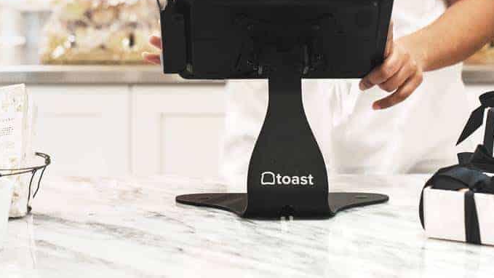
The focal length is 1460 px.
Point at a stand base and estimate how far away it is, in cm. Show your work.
Location: (241, 202)
Opposite edges: (176, 201), (387, 201)
Apparent size = 387 - 176 = 211 px
Real size ≈ 31.2 cm
Distance from the camera = focal length · real size / apparent size = 1460 · 31.2 / 211 = 215.9 cm
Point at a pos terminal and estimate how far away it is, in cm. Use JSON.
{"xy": [281, 58], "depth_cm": 207.2}
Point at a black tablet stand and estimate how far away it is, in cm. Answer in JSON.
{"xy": [281, 130], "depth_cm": 207.6}
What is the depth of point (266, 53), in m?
2.067
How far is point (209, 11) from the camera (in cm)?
200.5
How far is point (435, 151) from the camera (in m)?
2.691
